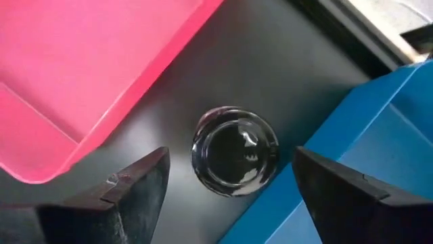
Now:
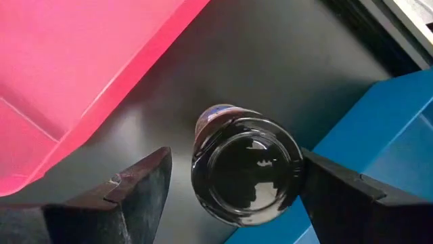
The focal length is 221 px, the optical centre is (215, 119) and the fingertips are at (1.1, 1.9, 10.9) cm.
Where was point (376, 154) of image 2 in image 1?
[351, 143]
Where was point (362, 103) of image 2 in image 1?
[344, 104]
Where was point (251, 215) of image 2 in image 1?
[240, 188]
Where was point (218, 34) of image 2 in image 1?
[218, 46]
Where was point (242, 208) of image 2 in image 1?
[233, 183]
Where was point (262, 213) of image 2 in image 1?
[248, 186]
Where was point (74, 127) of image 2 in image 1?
[91, 131]
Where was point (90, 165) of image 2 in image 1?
[107, 163]
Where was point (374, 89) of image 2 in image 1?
[354, 92]
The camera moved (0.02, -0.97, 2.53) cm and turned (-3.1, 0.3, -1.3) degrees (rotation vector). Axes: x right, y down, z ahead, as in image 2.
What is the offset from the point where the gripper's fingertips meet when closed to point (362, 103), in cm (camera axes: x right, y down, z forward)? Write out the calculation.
Match in image 1: (344, 104)
Lens distortion: small
With the camera's turn undone = (344, 104) rotated by (3.1, -0.3, 1.3) degrees = (344, 95)
Parallax in x = 344 − 362 = -18 px
Pixels from centre = 344 − 215 = 129 px
Depth = (focal length × move right − pixels from centre × move ahead) / parallax = (221 × 0.02 − 129 × 2.53) / (-18) = (4.42 − 326.37) / (-18) = -321.95 / (-18) = 17.9 cm
Right of the camera ≈ 12.1 cm
Down from the camera ≈ -1.4 cm
From the fingertips = (right, down, depth) − fingertips = (12.1, -1.4, 17.9) − (1.1, 1.9, 10.9) = (11.0, -3.3, 7.0) cm
Between the fingers? no
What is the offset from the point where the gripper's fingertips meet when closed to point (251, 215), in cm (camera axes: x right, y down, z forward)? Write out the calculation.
Match in image 1: (240, 188)
Lens distortion: small
With the camera's turn undone = (240, 188) rotated by (3.1, -0.3, 1.3) degrees = (237, 176)
Parallax in y = 176 − 215 = -39 px
Pixels from centre = 176 − 119 = 57 px
Depth = (focal length × move down − pixels from centre × move ahead) / parallax = (221 × (-0.97) − 57 × 2.53) / (-39) = (-214.37 − 144.21) / (-39) = -358.58 / (-39) = 9.2 cm
Right of the camera = (x − centre x) × depth / focal length = (251 − 215) × 9.2 / 221 = 1.5 cm
Down from the camera = (y − centre y) × depth / focal length = (215 − 119) × 9.2 / 221 = 4.0 cm
From the fingertips = (right, down, depth) − fingertips = (1.5, 4.0, 9.2) − (1.1, 1.9, 10.9) = (0.4, 2.1, -1.7) cm
Between the fingers? maybe
